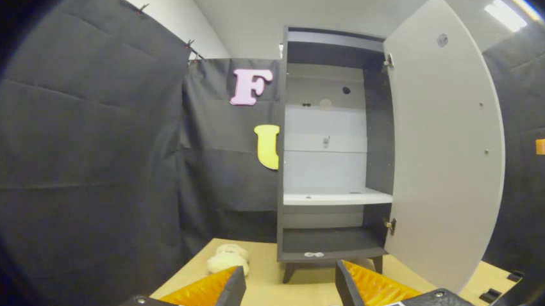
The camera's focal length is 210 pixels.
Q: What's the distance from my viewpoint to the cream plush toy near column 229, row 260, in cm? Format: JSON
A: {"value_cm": 59.5}
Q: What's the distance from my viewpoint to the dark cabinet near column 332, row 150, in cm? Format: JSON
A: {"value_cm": 85.5}
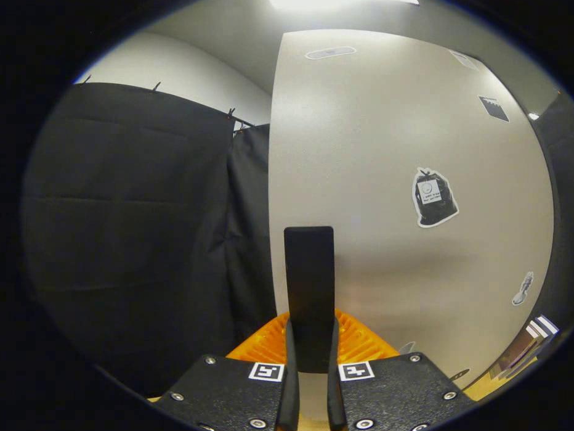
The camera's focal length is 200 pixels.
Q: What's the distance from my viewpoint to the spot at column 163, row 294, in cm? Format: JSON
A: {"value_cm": 74.8}
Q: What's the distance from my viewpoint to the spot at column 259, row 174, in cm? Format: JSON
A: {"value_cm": 121.0}
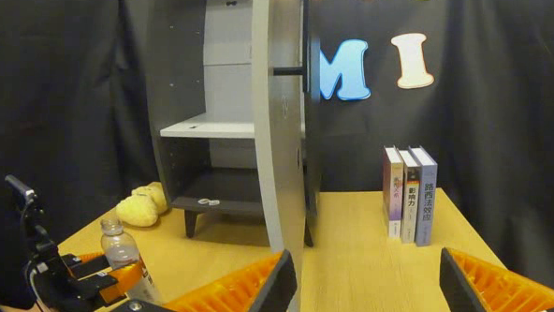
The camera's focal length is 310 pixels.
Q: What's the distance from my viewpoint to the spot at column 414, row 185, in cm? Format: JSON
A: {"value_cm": 62.7}
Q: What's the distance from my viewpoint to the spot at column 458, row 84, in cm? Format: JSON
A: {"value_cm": 109.3}
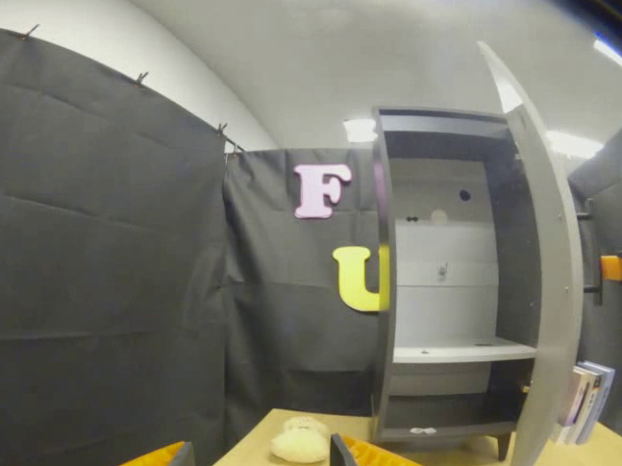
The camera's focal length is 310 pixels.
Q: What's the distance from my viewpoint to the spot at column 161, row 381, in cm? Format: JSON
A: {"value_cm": 83.6}
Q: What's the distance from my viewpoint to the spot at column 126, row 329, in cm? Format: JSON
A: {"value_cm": 77.9}
